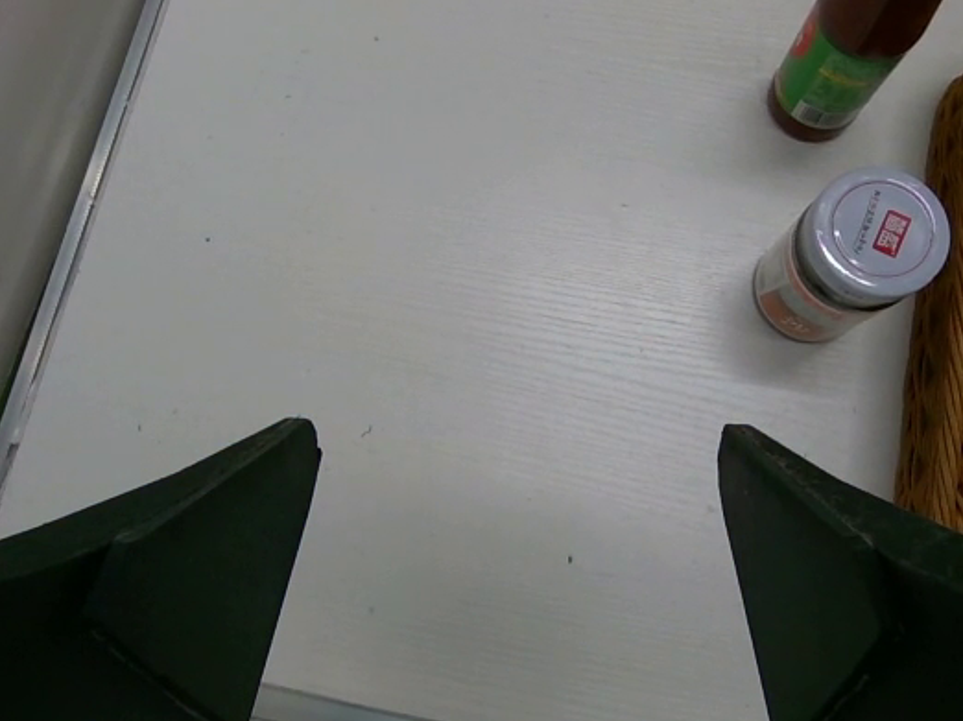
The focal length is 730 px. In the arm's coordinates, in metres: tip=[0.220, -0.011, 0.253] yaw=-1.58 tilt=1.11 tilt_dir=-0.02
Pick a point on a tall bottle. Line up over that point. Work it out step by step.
Tall bottle: at (879, 0)
Where the gripper would land: (520, 491)
Gap right in the picture ≈ 0.157 m
Gap up in the picture ≈ 0.207 m
Picture right, in the arm's axes = (cos(yaw), sin(yaw)) = (cos(-1.58), sin(-1.58)) = (-0.009, -1.000)
Picture up, in the arm's axes = (-sin(yaw), cos(yaw)) = (1.000, -0.009)
Move = gap right × picture right + gap up × picture up = 0.157 × (-0.009, -1.000) + 0.207 × (1.000, -0.009) = (0.206, -0.159) m
New position = tip + move = (0.220, -0.011) + (0.206, -0.159) = (0.426, -0.170) m
Distance to move = √(0.206² + (-0.159)²) = 0.260 m
Lined up before the move (within 0.02 m)? 0.260 ≥ 0.02, so no
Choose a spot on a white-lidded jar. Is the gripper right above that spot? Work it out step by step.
White-lidded jar: at (871, 240)
Where the gripper would land: (520, 491)
Gap right in the picture ≈ 0.153 m
Gap up in the picture ≈ 0.104 m
Picture right, in the arm's axes = (cos(yaw), sin(yaw)) = (cos(-1.58), sin(-1.58)) = (-0.009, -1.000)
Picture up, in the arm's axes = (-sin(yaw), cos(yaw)) = (1.000, -0.009)
Move = gap right × picture right + gap up × picture up = 0.153 × (-0.009, -1.000) + 0.104 × (1.000, -0.009) = (0.103, -0.154) m
New position = tip + move = (0.220, -0.011) + (0.103, -0.154) = (0.323, -0.165) m
Distance to move = √(0.103² + (-0.154)²) = 0.185 m
Lined up (within 0.02 m)? 0.185 ≥ 0.02, so no
